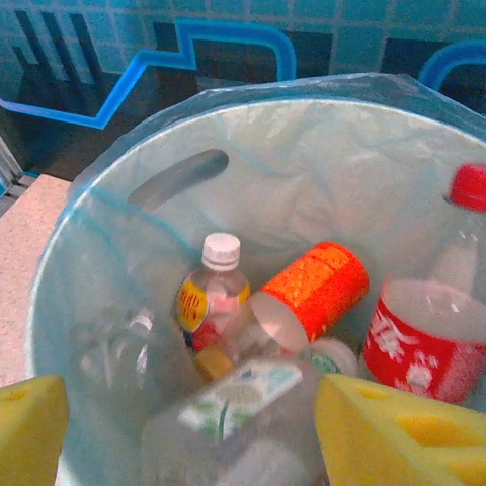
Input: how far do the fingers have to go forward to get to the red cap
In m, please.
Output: approximately 0.121 m
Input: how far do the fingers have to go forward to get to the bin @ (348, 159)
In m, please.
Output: approximately 0.198 m
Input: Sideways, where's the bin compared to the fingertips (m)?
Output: right 0.108 m
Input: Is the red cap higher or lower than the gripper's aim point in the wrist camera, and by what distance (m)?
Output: up 0.013 m
